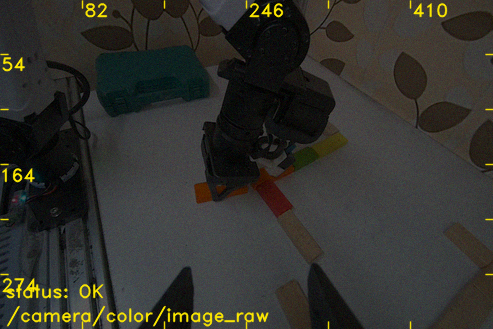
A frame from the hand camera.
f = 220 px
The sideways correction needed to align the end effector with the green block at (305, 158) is 0.12 meters to the right.
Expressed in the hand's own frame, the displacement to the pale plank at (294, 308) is 0.06 meters to the right, 0.19 meters down and 0.10 meters forward.
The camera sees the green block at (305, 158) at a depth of 0.44 meters.
